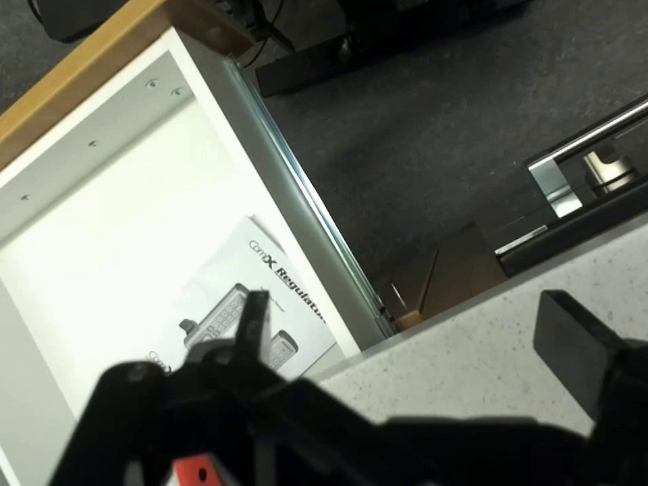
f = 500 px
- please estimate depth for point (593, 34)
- 102.3 cm.
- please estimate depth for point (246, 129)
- 41.5 cm.
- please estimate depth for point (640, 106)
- 51.3 cm.
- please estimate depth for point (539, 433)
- 9.5 cm.
